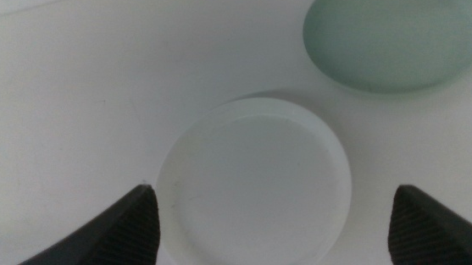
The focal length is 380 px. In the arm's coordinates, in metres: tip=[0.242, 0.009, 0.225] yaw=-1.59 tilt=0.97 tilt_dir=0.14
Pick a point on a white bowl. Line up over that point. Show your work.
White bowl: at (255, 182)
Where the gripper would land: below the picture
Error right in the picture ≈ -0.054 m
Error up in the picture ≈ 0.113 m
Picture right, in the arm's axes = (cos(yaw), sin(yaw)) = (cos(-1.59), sin(-1.59)) = (-0.019, -1.000)
Picture up, in the arm's axes = (-sin(yaw), cos(yaw)) = (1.000, -0.019)
Move = error right × picture right + error up × picture up = -0.054 × (-0.019, -1.000) + 0.113 × (1.000, -0.019) = (0.114, 0.052) m
New position = tip + move = (0.242, 0.009) + (0.114, 0.052) = (0.356, 0.061) m
Distance to move = √(0.114² + 0.052²) = 0.125 m
Lined up to begin with (within 0.02 m)? 0.125 ≥ 0.02, so no
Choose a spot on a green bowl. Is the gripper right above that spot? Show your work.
Green bowl: at (396, 25)
Where the gripper would land: below the picture
Error right in the picture ≈ 0.106 m
Error up in the picture ≈ 0.281 m
Picture right, in the arm's axes = (cos(yaw), sin(yaw)) = (cos(-1.59), sin(-1.59)) = (-0.019, -1.000)
Picture up, in the arm's axes = (-sin(yaw), cos(yaw)) = (1.000, -0.019)
Move = error right × picture right + error up × picture up = 0.106 × (-0.019, -1.000) + 0.281 × (1.000, -0.019) = (0.279, -0.111) m
New position = tip + move = (0.242, 0.009) + (0.279, -0.111) = (0.521, -0.102) m
Distance to move = √(0.279² + (-0.111)²) = 0.300 m
Lined up (within 0.02 m)? 0.300 ≥ 0.02, so no
